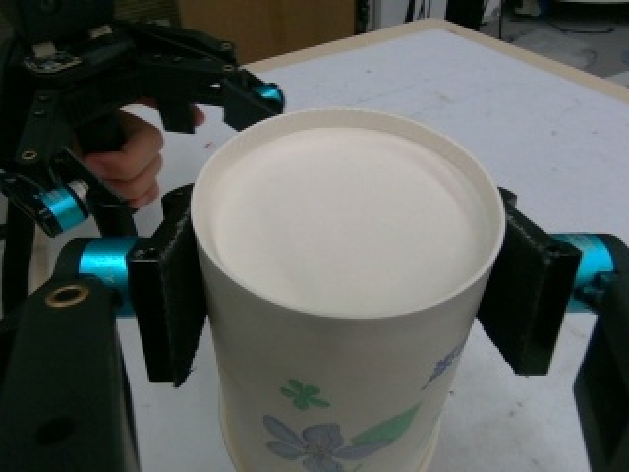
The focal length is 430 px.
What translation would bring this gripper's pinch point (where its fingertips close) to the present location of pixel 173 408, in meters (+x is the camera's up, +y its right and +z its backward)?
(-0.079, -0.075, -0.098)

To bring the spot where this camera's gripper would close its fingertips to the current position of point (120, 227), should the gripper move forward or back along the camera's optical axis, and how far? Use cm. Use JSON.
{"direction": "forward", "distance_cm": 3.5}

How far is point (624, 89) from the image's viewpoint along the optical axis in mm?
424

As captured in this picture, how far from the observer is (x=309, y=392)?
0.081 m

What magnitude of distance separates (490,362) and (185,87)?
203 mm

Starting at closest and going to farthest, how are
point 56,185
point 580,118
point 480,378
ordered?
point 56,185
point 480,378
point 580,118

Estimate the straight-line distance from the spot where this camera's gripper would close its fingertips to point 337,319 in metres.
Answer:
0.047

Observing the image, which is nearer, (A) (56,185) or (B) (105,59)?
(A) (56,185)

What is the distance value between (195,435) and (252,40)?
177.6 cm

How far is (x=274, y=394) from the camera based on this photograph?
0.086 m

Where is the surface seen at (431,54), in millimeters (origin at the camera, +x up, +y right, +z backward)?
(218, 140, -516)

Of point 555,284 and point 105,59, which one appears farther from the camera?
point 105,59

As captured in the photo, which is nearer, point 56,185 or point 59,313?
point 59,313

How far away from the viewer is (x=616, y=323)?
6.6 cm

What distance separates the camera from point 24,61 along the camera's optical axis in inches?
6.97

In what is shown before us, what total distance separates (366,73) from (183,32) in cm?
31.3

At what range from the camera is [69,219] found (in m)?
0.145

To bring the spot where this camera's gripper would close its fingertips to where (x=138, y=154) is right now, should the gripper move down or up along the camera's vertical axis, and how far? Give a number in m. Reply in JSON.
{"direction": "up", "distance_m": 0.052}

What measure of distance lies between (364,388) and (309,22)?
6.256ft

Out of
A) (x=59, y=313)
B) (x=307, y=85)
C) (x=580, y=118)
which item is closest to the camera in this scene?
(x=59, y=313)

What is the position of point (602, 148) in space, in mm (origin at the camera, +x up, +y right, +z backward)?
(71, 233, -352)

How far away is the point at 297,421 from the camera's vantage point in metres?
0.088

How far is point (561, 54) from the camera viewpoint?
2.055m

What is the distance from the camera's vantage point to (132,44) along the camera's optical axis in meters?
0.197

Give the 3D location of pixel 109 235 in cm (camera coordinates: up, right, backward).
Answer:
(0.0, -7.4, -15.2)

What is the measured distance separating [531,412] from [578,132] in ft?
0.893

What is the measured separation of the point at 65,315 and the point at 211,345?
0.598 feet
